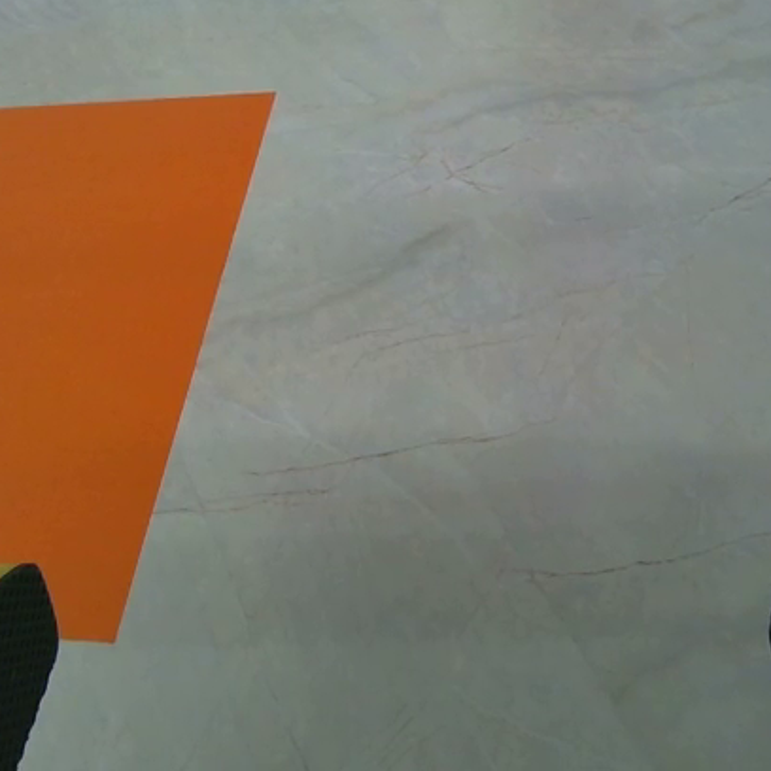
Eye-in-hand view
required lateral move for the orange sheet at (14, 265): left
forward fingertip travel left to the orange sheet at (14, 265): 5.8 inches
